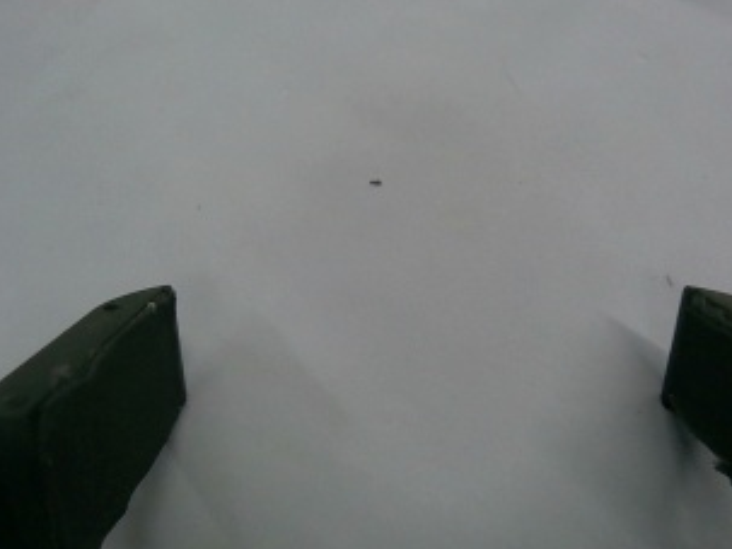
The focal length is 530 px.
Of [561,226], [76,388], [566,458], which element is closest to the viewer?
[76,388]

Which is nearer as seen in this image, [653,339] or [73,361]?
[73,361]

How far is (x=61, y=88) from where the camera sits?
136 millimetres

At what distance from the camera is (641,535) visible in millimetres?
85

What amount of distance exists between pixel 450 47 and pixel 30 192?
109 millimetres

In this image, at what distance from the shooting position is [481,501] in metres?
0.088

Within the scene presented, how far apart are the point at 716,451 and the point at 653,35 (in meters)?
0.116

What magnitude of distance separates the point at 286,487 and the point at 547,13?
13.8 centimetres

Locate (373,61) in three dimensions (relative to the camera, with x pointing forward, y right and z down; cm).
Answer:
(13.8, 0.2, -5.6)

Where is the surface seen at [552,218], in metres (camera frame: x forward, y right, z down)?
(0.114, 0.041, -0.012)

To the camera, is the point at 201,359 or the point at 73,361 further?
the point at 201,359

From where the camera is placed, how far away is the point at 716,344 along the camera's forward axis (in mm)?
72

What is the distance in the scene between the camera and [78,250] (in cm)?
11.3

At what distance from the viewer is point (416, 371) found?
0.099m

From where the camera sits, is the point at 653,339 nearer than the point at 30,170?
Yes

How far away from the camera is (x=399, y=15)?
0.479 feet

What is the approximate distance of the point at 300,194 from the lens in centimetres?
11.9

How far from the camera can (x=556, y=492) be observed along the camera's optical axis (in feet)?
0.291

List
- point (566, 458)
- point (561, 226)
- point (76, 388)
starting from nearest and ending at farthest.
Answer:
point (76, 388) < point (566, 458) < point (561, 226)

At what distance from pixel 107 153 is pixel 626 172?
4.79 inches

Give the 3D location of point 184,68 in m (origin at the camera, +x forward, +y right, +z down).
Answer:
(0.138, -0.047, -0.054)

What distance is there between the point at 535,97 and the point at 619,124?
0.021 meters

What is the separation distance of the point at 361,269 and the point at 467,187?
32mm
